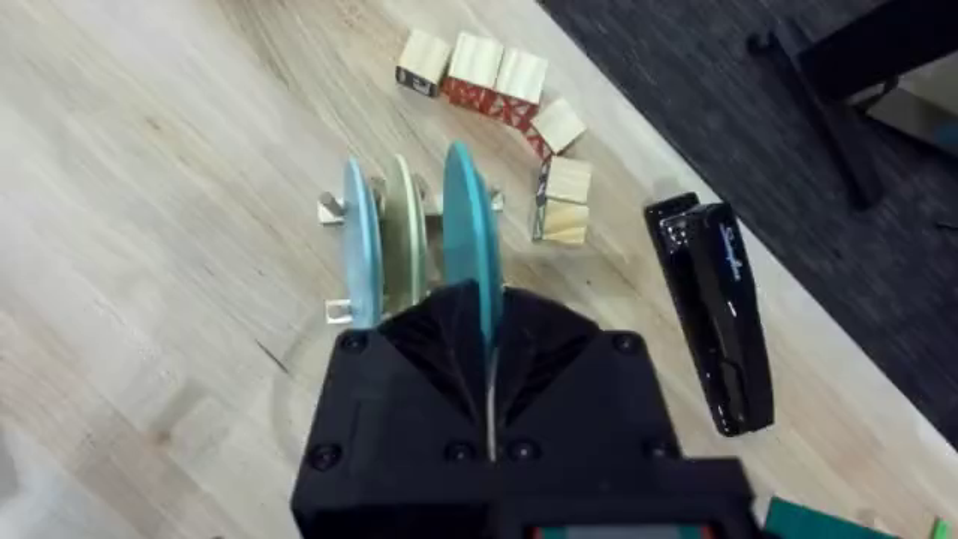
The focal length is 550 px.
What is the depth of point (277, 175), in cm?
37.7
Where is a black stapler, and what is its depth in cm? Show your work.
Pixel: (693, 229)
Edge pixels: (682, 195), (761, 426)
Apparent size = √((761 − 682)² + (426 − 195)²) = 244 px
Real size ≈ 17.4 cm
Depth = focal length × real size / apparent size = 550 × 17.4 / 244 = 39.2 cm
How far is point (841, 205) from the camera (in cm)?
141.1
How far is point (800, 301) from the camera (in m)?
0.432
